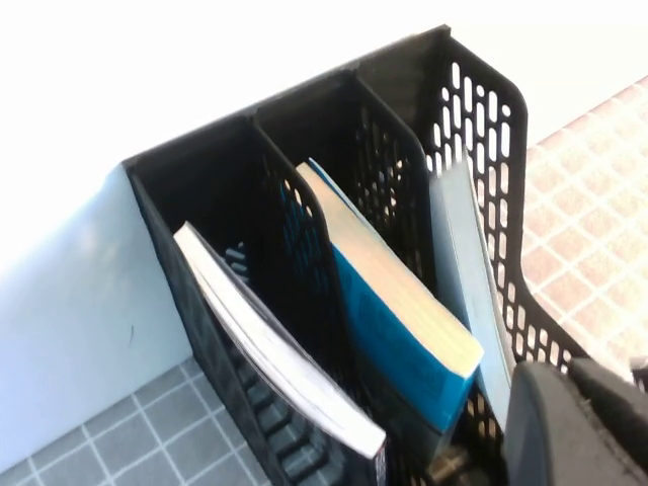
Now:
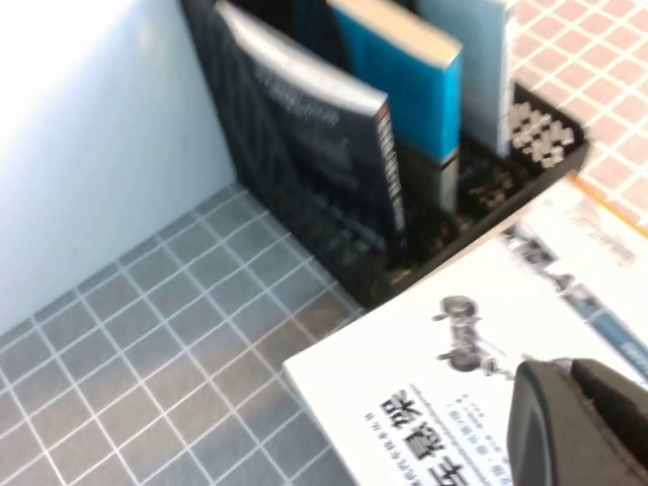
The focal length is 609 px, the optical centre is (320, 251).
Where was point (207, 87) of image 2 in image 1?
[164, 284]
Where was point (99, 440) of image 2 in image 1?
out of view
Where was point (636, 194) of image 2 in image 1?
hidden
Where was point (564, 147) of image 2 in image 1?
hidden
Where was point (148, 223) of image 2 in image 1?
[73, 422]
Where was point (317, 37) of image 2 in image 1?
[305, 263]
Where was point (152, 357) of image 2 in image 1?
out of view
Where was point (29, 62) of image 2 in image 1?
out of view
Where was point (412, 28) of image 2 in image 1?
[426, 307]
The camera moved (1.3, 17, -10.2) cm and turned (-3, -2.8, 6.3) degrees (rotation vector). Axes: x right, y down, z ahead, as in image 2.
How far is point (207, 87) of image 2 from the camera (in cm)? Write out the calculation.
Match in image 1: (164, 284)
Lens distortion: small
Corrected for the turn = (164, 284) rotated by (3, 2.8, -6.3) degrees = (198, 267)
Shift in y = 267 − 87 = 180 px
Pixels from centre = 267 − 251 = 16 px
Depth = (focal length × move down − pixels from centre × move ahead) ÷ shift = (609 × 17 − 16 × (-10.2)) ÷ 180 = (10353 − (-163.2)) ÷ 180 = 10516.2 ÷ 180 = 58.4 cm
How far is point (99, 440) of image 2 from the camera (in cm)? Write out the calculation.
Match in image 1: out of view, so can't triangulate
Depth by eye ≈ 55.3 cm
